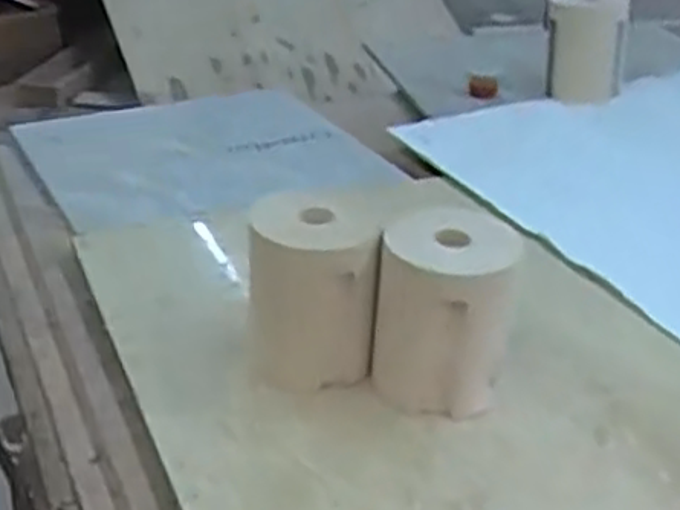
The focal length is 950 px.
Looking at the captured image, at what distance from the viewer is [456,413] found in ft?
1.799

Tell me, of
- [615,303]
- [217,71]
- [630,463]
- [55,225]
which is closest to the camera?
[630,463]

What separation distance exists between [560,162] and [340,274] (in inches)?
20.16

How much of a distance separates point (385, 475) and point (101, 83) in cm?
250.5

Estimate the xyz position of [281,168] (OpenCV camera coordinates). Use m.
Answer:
(-0.054, -0.081, 0.887)

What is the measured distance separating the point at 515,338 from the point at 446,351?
7.5cm

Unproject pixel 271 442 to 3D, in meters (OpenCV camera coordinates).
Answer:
(-0.038, 0.104, 0.529)

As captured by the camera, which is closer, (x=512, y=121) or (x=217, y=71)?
(x=512, y=121)

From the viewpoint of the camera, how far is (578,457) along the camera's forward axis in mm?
525

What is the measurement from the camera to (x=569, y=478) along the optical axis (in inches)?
20.02

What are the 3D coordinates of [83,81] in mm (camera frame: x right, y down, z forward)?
(-772, -522, 2834)

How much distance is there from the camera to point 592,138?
0.968 m

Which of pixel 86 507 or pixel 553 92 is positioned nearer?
pixel 86 507

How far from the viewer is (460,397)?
1.785ft

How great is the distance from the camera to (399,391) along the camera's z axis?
554 mm

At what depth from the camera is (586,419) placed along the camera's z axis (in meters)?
0.556

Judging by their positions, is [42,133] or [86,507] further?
[42,133]

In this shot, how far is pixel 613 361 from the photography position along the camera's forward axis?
59.9 centimetres

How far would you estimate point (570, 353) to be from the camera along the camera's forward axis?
59.5 cm

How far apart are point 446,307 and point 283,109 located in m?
0.468

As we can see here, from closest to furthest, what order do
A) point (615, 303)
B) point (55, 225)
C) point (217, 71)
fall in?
point (615, 303) → point (55, 225) → point (217, 71)

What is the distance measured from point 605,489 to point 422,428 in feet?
0.336

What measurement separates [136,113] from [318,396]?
1.589ft
